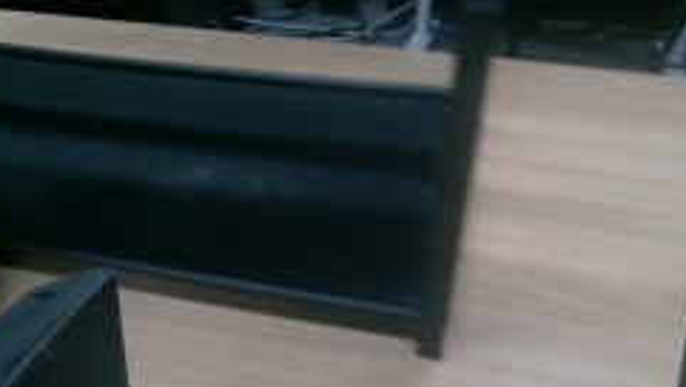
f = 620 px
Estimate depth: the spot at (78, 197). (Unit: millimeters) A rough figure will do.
Estimated at 295 mm.

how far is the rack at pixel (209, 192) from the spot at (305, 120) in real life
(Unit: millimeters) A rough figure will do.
Somewhere around 84 mm.

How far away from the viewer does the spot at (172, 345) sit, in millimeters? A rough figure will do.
233 mm.

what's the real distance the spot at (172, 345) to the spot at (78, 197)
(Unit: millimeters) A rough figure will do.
~104 mm

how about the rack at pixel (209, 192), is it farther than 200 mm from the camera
yes

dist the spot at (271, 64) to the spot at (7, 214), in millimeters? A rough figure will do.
Somewhere around 221 mm.

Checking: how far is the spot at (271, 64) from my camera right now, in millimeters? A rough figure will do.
It's roughly 451 mm from the lens.

